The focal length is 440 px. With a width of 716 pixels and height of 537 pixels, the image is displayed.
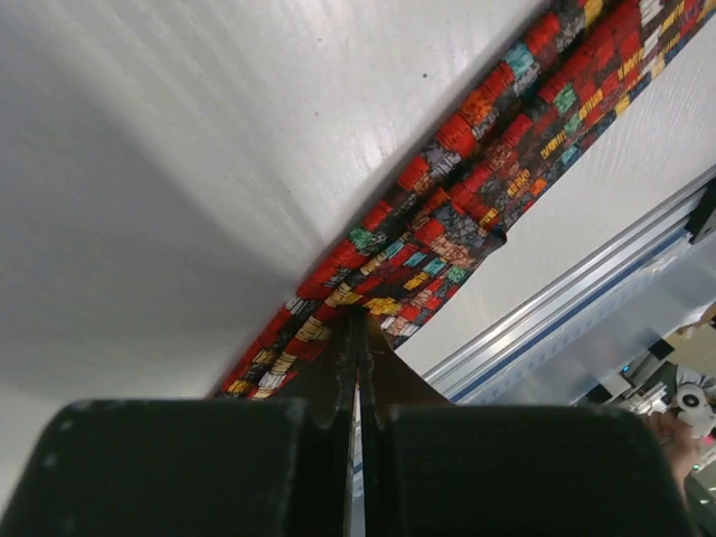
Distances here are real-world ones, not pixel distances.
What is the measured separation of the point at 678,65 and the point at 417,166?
108 mm

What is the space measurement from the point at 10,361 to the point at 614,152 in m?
0.198

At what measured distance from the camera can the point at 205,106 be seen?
75mm

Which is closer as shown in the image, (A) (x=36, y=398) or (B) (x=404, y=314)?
(A) (x=36, y=398)

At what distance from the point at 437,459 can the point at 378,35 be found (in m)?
0.077

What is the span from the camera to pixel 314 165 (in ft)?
0.314

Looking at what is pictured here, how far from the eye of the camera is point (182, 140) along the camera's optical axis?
7.7 centimetres

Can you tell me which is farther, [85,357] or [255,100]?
[85,357]

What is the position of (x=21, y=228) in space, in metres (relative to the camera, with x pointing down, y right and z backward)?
(-0.007, -0.057, -0.073)

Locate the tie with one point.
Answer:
[449,224]

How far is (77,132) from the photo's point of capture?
0.221 feet

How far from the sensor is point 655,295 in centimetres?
40.0

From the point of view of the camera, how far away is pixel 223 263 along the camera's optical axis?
10.2cm

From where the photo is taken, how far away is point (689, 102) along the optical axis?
170 mm

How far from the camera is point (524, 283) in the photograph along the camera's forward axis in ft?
0.700

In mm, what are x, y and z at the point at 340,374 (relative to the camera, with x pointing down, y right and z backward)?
(22, -5, -93)

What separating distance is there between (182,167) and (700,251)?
0.421 meters
